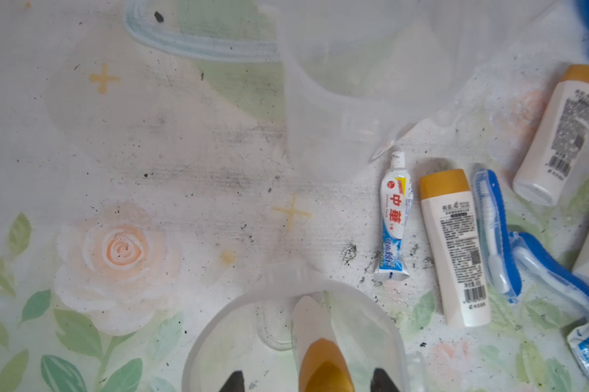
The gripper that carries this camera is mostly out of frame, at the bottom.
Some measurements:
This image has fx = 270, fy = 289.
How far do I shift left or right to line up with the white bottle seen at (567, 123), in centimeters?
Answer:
right by 21.5
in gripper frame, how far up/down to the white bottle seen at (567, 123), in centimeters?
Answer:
up by 6.3
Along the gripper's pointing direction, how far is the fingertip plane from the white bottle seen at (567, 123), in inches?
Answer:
7.0
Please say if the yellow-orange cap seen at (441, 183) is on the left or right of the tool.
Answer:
right
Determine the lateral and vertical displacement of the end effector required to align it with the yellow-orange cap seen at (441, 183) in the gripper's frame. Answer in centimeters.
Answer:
right by 10.6 and up by 2.3
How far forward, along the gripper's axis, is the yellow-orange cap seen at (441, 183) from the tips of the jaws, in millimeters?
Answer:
151
